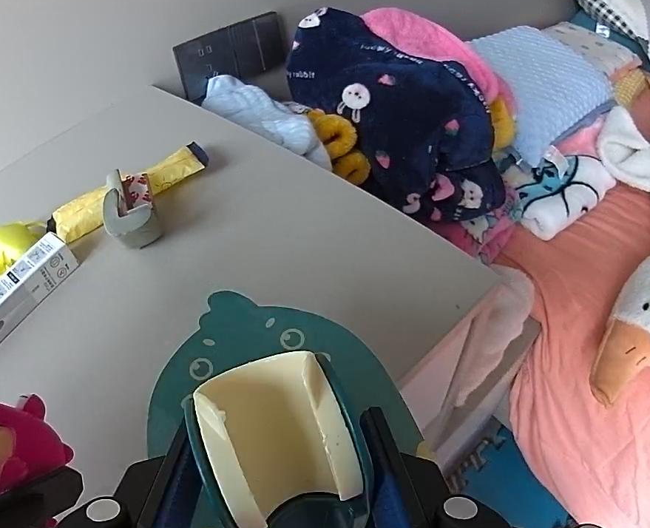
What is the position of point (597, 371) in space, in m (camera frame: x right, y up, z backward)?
(0.360, -0.129, -0.504)

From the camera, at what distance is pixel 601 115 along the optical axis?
2.489 feet

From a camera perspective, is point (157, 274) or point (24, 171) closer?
point (157, 274)

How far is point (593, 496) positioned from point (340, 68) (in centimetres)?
81.9

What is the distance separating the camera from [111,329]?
266mm

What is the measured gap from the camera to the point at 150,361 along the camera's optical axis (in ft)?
0.814

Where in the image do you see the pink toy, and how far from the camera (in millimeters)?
[25,438], 129 millimeters

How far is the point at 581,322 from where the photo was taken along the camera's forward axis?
22.96 inches

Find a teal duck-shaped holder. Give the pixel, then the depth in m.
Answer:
[243,331], 0.147 m

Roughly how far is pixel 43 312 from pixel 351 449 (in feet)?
0.914

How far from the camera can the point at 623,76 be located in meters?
1.014

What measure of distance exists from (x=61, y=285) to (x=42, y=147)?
272 millimetres

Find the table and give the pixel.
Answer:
[254, 228]

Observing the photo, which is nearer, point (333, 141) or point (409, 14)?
point (333, 141)

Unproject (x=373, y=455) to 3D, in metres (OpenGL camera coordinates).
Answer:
(0.012, -0.044, -0.099)

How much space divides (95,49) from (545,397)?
0.815 m

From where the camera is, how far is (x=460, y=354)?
31.9cm

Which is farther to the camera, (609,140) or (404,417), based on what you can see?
(609,140)

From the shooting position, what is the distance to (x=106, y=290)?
0.290 m

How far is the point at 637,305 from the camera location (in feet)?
1.663
